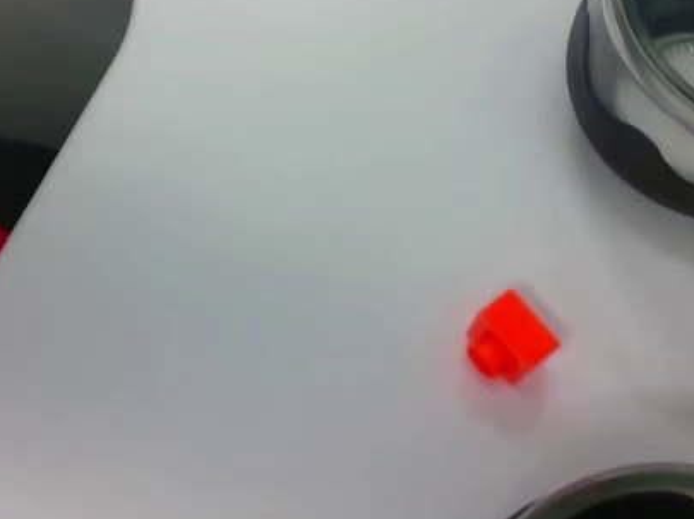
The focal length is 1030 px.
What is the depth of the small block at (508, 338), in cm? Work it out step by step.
Actual span ≈ 1.8 cm
Endpoints: (475, 368), (536, 314)
Span in the image = √((536 - 475)² + (368 - 314)²) = 81 px
Distance from the camera = focal length × actual span / span in the image = 1030 × 1.8 / 81 = 22.9 cm
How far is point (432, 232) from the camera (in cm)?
23.6
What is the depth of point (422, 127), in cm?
24.7
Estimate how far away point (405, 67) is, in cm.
25.4
